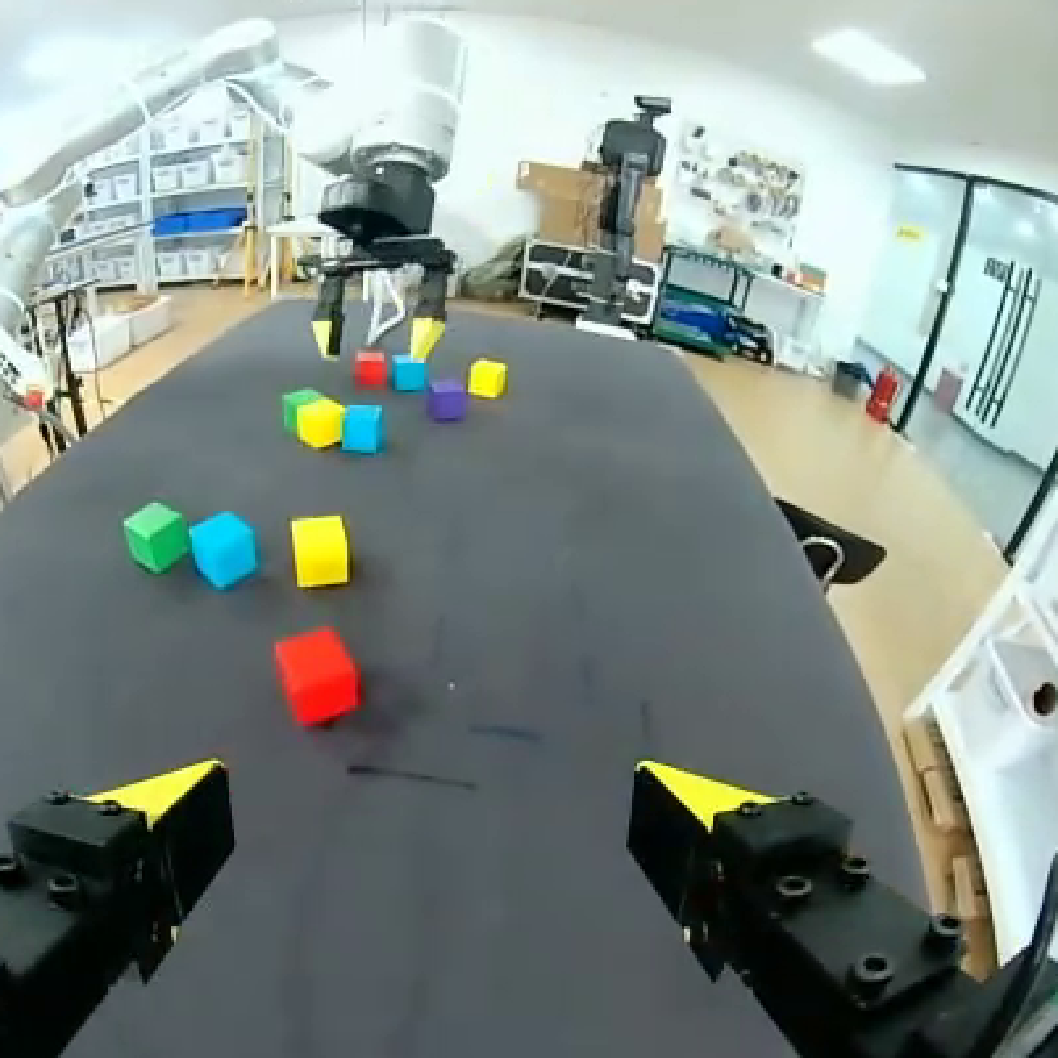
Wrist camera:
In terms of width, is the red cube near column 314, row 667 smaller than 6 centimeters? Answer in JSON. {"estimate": true}
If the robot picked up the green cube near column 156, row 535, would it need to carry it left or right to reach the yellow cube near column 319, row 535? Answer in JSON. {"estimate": "right"}
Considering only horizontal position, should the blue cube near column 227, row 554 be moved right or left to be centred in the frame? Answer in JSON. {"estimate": "right"}
